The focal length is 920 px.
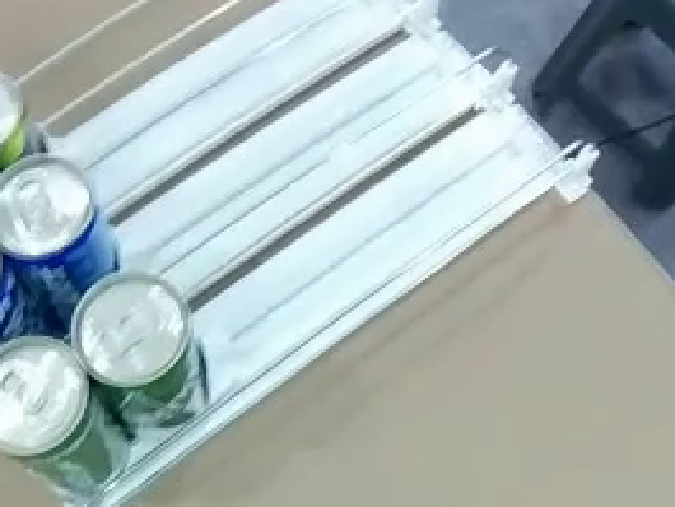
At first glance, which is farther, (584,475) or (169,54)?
(169,54)

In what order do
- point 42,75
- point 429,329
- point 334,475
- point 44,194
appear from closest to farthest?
point 44,194 < point 334,475 < point 429,329 < point 42,75

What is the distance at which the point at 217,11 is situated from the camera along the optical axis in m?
0.585

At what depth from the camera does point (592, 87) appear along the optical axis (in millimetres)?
1694

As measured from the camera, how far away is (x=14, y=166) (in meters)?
0.415

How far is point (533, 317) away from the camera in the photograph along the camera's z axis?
1.822 feet

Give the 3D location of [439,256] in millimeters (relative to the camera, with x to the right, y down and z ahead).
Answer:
(62, 1, 561)

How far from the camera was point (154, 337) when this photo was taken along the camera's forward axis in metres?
0.390

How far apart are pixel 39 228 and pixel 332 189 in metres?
0.214

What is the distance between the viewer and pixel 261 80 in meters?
0.601

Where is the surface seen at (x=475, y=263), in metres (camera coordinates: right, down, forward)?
(0.085, 0.005, 0.565)

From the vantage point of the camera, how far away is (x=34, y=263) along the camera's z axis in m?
0.409

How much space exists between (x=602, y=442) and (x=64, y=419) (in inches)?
12.60

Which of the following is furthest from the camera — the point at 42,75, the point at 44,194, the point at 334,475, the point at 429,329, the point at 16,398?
the point at 42,75

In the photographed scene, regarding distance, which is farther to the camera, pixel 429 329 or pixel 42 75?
pixel 42 75

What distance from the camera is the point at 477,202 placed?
1.892 feet

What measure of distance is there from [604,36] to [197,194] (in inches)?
42.44

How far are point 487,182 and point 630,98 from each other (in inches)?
48.36

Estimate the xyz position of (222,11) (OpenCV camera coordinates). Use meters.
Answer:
(-0.072, -0.160, 0.585)

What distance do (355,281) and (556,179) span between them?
152mm

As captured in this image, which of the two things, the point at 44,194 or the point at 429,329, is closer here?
the point at 44,194

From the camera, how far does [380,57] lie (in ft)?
2.012

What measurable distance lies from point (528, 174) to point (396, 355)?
15.0 centimetres
